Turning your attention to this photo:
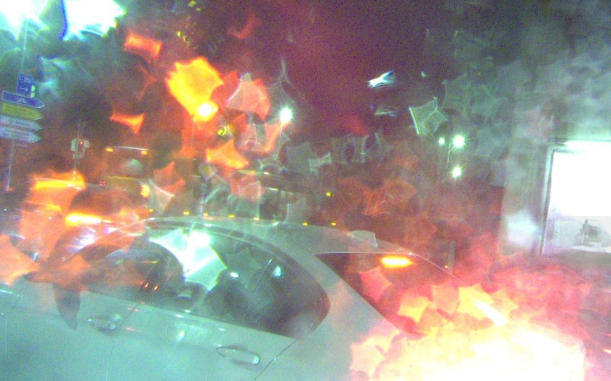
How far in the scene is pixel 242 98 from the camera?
63445 millimetres

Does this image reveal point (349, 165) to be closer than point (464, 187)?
No

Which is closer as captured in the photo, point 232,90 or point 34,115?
point 34,115

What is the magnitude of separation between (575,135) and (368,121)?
2035 centimetres

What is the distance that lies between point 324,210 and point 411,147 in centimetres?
749

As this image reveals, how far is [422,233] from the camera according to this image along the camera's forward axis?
10037 millimetres

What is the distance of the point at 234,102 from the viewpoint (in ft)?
213

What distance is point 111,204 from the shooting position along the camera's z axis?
31.6ft

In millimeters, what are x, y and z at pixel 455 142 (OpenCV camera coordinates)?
(10716, -3278, 38028)

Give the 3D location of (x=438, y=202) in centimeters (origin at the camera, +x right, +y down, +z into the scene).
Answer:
(415, 36, 1665)

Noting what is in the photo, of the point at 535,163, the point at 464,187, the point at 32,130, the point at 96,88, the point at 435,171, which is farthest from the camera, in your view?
the point at 96,88

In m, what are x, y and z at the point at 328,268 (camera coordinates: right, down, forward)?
(0.11, 0.34, 2.44)

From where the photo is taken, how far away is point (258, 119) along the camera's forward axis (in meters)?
76.3

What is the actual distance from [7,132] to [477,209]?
21337 millimetres

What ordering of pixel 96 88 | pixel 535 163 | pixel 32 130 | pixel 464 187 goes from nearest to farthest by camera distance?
pixel 535 163 → pixel 464 187 → pixel 32 130 → pixel 96 88

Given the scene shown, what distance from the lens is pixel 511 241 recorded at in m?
10.7

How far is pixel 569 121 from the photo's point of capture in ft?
33.6

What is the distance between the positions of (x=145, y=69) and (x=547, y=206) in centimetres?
6895

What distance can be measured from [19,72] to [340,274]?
27.8 meters

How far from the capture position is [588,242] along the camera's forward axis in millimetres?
9677

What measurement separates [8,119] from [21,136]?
33.8 inches

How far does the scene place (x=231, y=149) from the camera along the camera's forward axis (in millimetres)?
12979
